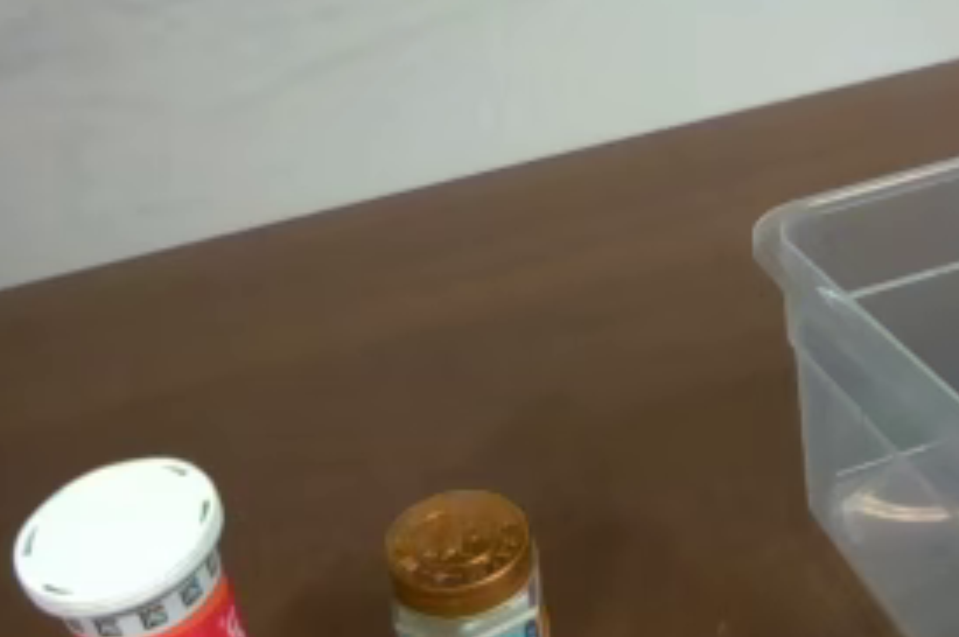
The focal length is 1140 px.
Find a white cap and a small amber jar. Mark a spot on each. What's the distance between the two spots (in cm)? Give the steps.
White cap: pixel (127, 526), depth ≈ 17.8 cm
Small amber jar: pixel (460, 540), depth ≈ 29.4 cm
Difference across the image ≈ 5.6 cm
Depth difference = 29.4 - 17.8 = 11.6 cm
Distance = √(difference across the image² + depth difference²) = √(5.6² + 11.6²) = 12.9 cm
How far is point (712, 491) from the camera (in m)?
0.37
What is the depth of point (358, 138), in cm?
61.6
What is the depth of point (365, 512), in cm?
39.6
